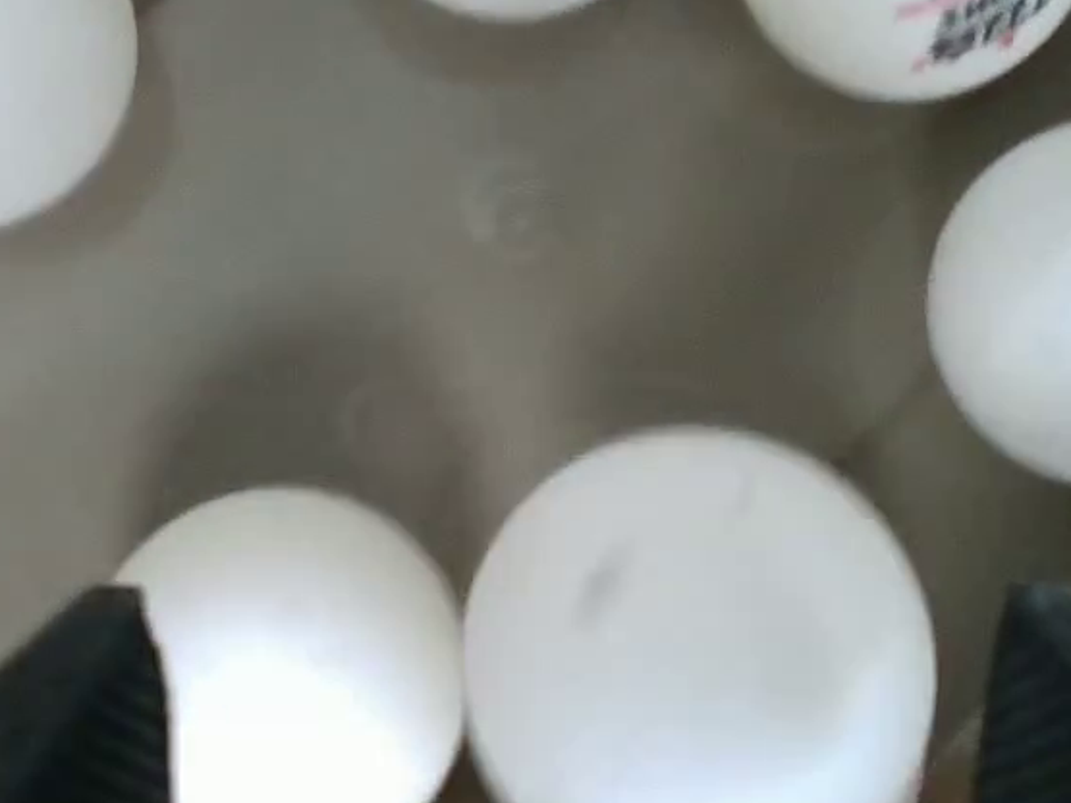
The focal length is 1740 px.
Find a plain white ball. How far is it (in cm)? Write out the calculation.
Location: (701, 645)
Endpoints: (467, 682), (934, 682)
Span in pixels = 934 - 467 = 467 px
True span: about 4.9 cm
Distance = focal length * true span / span in pixels = 1740 * 4.9 / 467 = 18.3 cm
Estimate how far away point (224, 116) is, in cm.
21.1
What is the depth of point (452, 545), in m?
0.207
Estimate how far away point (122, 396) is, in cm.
20.7
